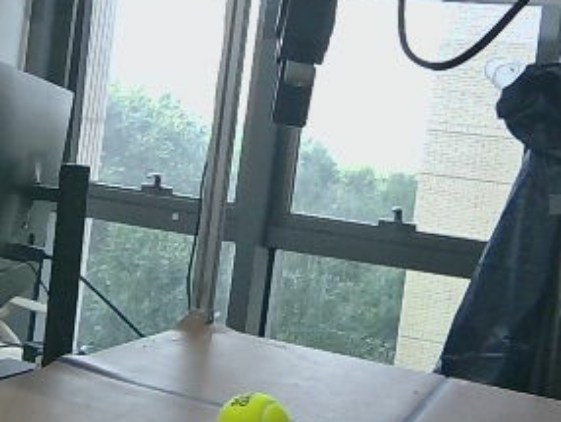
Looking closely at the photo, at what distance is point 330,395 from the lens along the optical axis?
3.650 feet

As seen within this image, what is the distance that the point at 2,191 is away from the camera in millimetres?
1132

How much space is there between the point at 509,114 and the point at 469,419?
1.471 meters

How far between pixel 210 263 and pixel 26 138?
365mm

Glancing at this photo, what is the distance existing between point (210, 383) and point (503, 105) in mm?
1582

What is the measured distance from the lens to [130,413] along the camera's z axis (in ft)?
3.037

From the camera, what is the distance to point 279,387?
112.0 cm

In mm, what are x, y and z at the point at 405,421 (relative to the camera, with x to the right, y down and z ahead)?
(139, 236, 1050)

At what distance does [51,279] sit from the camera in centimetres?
122.2

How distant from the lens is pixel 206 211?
55.14 inches

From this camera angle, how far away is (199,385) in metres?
1.072

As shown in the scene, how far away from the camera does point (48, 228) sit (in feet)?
4.511

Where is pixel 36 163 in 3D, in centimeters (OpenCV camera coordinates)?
(-34.4, -6.6, 126.4)

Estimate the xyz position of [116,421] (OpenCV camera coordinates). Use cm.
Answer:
(-15.9, 20.4, 89.0)

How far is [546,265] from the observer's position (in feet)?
7.709

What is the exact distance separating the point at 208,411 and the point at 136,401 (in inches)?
3.06
